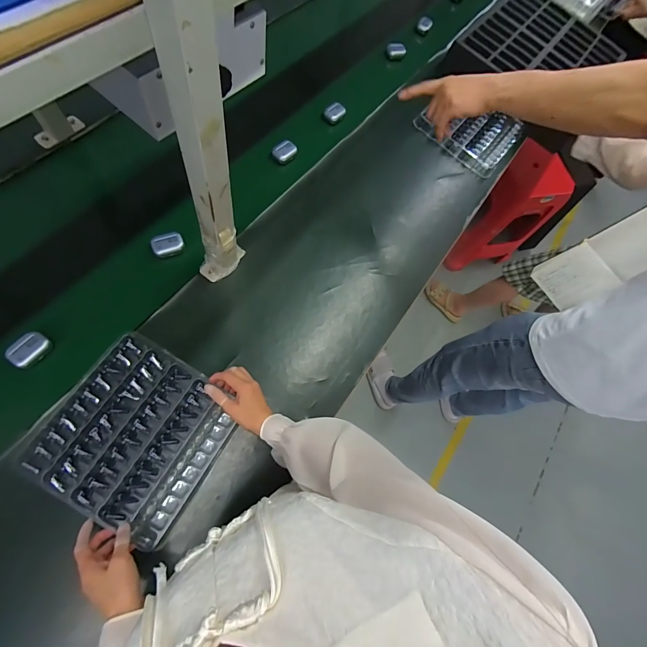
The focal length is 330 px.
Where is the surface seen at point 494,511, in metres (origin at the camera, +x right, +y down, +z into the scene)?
(0.747, 0.822, 1.446)

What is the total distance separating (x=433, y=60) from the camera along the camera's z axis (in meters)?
0.964

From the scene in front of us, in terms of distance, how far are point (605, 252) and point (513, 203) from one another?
643 mm

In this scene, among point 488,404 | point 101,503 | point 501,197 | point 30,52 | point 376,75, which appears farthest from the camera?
point 501,197

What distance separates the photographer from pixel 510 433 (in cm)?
149.1

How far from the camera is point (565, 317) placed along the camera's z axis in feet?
2.242

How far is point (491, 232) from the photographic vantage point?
137.9cm

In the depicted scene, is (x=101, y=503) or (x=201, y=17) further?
(x=101, y=503)

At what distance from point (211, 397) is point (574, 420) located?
5.284ft

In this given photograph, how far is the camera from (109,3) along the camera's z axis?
259 millimetres

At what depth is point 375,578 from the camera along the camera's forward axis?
218 mm

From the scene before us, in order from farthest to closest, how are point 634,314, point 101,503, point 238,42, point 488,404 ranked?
point 488,404 → point 634,314 → point 101,503 → point 238,42

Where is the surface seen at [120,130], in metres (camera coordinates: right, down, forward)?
(-0.426, -0.404, 0.691)

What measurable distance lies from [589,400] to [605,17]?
1.465 metres

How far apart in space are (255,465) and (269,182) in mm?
613

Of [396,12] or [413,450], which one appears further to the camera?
[413,450]

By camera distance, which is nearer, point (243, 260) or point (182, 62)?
point (182, 62)

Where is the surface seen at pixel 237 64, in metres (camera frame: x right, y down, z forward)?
(-0.115, -0.345, 0.440)

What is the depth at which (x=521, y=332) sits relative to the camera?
760 mm

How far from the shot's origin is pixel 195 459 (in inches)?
21.21

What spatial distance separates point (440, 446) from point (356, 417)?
0.366 metres

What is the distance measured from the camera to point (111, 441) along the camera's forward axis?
51.0cm

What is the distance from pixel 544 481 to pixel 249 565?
155.8 centimetres
